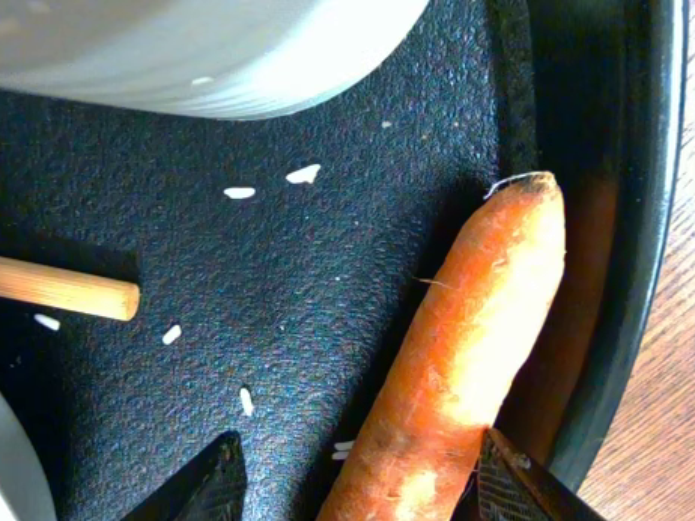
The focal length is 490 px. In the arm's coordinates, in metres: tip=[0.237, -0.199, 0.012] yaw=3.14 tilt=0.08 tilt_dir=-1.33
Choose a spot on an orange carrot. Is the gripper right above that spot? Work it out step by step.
Orange carrot: pixel (461, 354)
Spot straight below the gripper: (360, 420)
Gap right in the image ≈ 0.019 m
Gap up in the image ≈ 0.020 m
Image right, in the arm's axes = (cos(yaw), sin(yaw)) = (cos(3.14), sin(3.14)) = (-1.000, 0.002)
Image up, in the arm's axes = (-sin(yaw), cos(yaw)) = (-0.002, -1.000)
Move = gap right × image right + gap up × image up = 0.019 × (-1.000, 0.002) + 0.020 × (-0.002, -1.000) = (-0.019, -0.020) m
Target = tip + move = (0.237, -0.199) + (-0.019, -0.020) = (0.218, -0.219) m
Distance to move = √((-0.019)² + (-0.020)²) = 0.028 m
Lined up (within 0.02 m)? 0.028 ≥ 0.02, so no
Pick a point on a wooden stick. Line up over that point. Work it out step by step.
Wooden stick: pixel (3, 279)
Spot straight below the gripper: (360, 420)
Gap right in the image ≈ -0.075 m
Gap up in the image ≈ 0.028 m
Image right, in the arm's axes = (cos(yaw), sin(yaw)) = (cos(3.14), sin(3.14)) = (-1.000, 0.002)
Image up, in the arm's axes = (-sin(yaw), cos(yaw)) = (-0.002, -1.000)
Move = gap right × image right + gap up × image up = -0.075 × (-1.000, 0.002) + 0.028 × (-0.002, -1.000) = (0.075, -0.028) m
Target = tip + move = (0.237, -0.199) + (0.075, -0.028) = (0.312, -0.227) m
Distance to move = √(0.075² + (-0.028)²) = 0.080 m
Lined up to begin with (within 0.02 m)? 0.080 ≥ 0.02, so no
